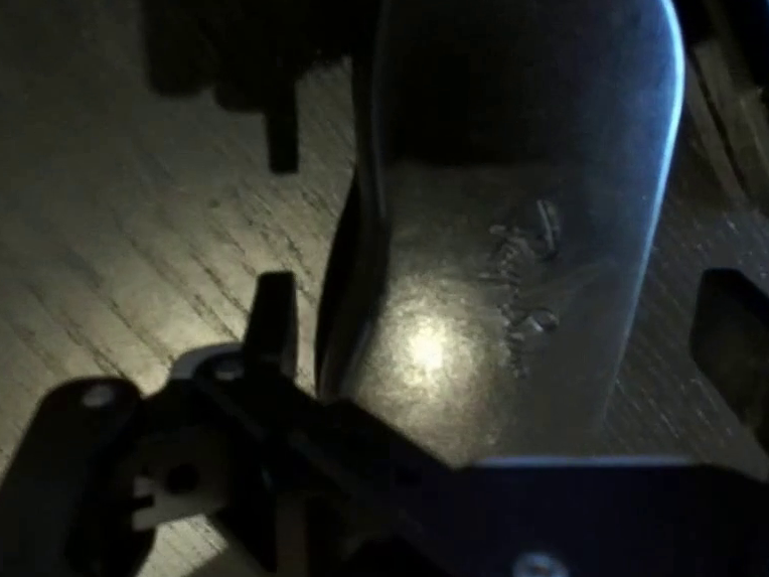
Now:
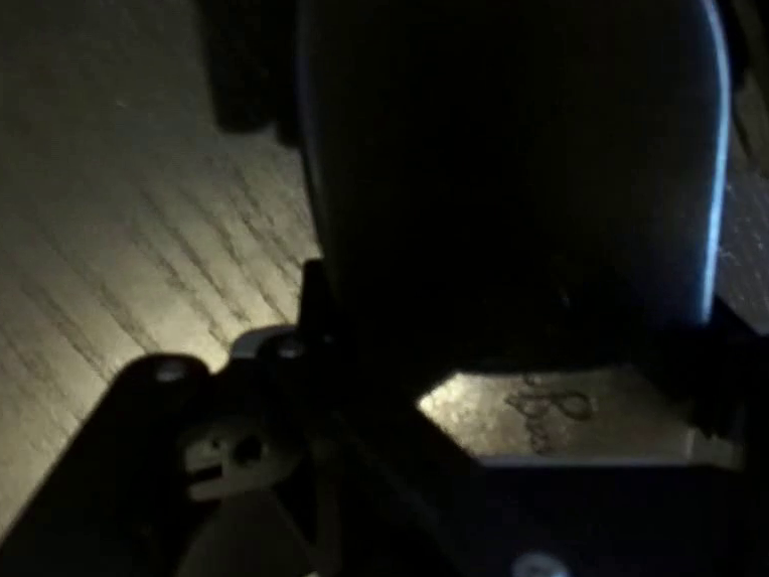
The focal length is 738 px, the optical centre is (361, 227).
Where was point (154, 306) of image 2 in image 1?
hidden
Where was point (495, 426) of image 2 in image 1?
hidden
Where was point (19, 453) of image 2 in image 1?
hidden
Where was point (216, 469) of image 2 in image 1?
on the gripper
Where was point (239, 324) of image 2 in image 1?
hidden
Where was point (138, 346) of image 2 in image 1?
hidden
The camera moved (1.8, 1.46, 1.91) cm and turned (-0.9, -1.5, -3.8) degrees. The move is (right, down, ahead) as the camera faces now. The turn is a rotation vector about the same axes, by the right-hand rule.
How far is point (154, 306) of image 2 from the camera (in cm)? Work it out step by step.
Same point in image 1: hidden, so can't triangulate
Estimated depth ~ 19.9 cm
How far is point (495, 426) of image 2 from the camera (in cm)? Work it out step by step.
Same point in image 1: hidden, so can't triangulate
Estimated depth ~ 13.5 cm
